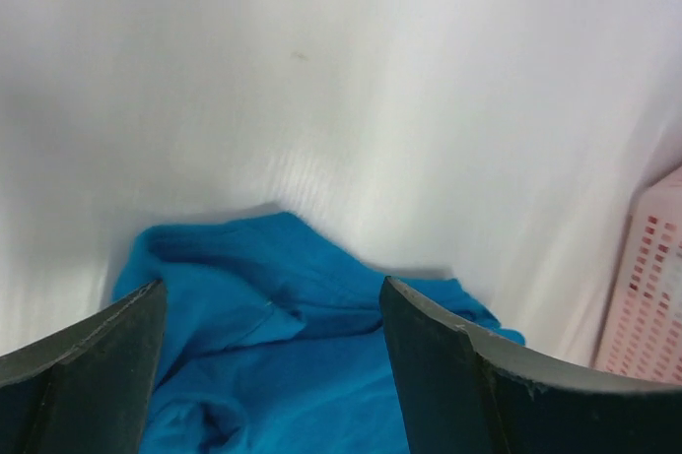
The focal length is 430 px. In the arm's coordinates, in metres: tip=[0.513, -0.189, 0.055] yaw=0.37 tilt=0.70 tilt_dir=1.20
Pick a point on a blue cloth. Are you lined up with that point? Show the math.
Blue cloth: at (274, 401)
Going straight down, the gripper lands at: (237, 259)
Offset right in the picture ≈ 0.014 m
Offset up in the picture ≈ -0.076 m
Picture right, in the arm's axes = (cos(yaw), sin(yaw)) = (cos(0.37), sin(0.37)) = (0.932, 0.362)
Picture up, in the arm's axes = (-sin(yaw), cos(yaw)) = (-0.362, 0.932)
Move = offset right × picture right + offset up × picture up = 0.014 × (0.932, 0.362) + (-0.076) × (-0.362, 0.932) = (0.041, -0.066) m
Target = tip + move = (0.513, -0.189) + (0.041, -0.066) = (0.554, -0.255) m
Length of the move = √(0.041² + (-0.066)²) = 0.078 m
Lined up (within 0.02 m)? 0.078 ≥ 0.02, so no
